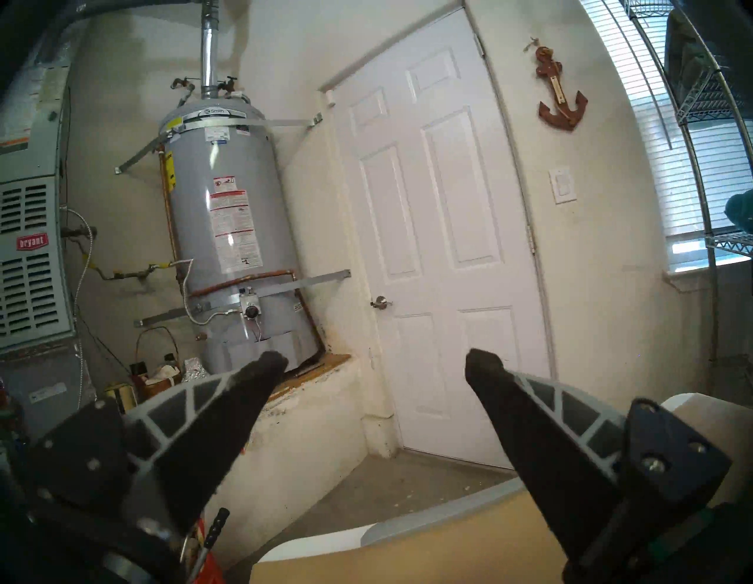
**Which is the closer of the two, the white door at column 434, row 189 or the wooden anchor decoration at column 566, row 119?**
the wooden anchor decoration

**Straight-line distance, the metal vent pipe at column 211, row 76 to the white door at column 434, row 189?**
approximately 151.8 cm

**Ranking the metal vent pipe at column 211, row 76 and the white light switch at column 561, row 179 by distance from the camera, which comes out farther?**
the metal vent pipe

